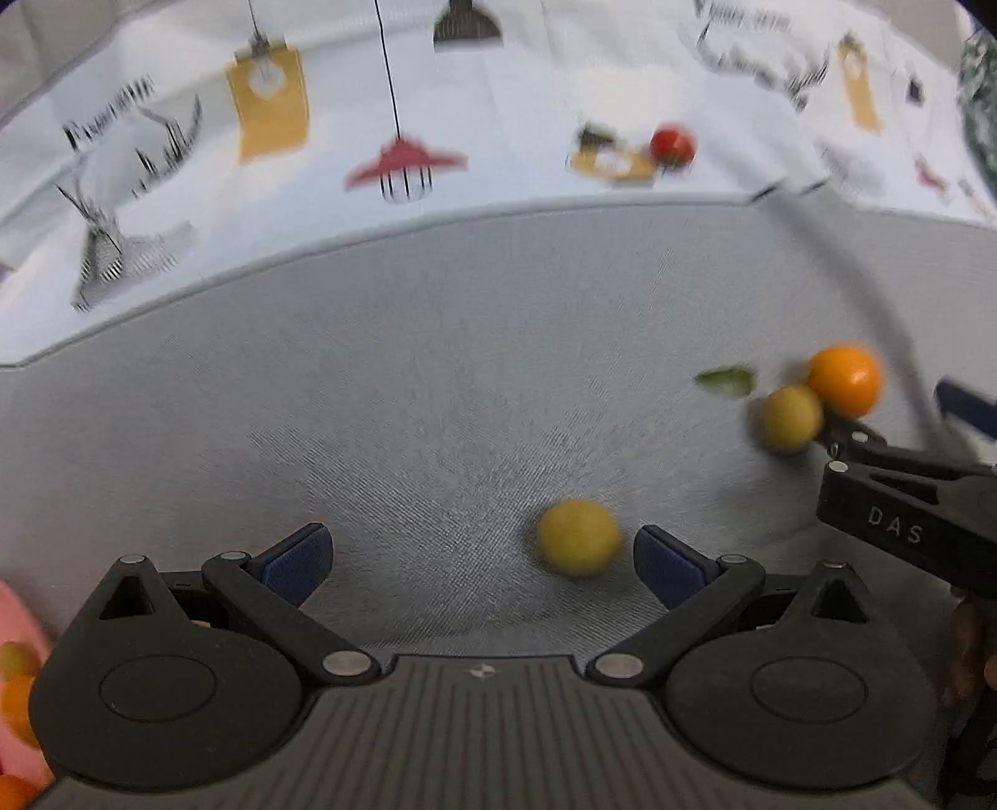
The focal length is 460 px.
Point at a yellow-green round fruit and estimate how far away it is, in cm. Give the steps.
Pixel: (576, 533)
Endpoints: (537, 537), (620, 537)
Apparent size = 620 - 537 = 83 px
True size ≈ 2.7 cm
Depth = focal length · true size / apparent size = 460 · 2.7 / 83 = 15.0 cm
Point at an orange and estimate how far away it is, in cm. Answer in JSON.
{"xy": [846, 375], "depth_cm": 15.9}
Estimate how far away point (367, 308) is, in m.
0.21
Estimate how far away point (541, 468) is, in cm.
17.1
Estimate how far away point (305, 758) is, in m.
0.04
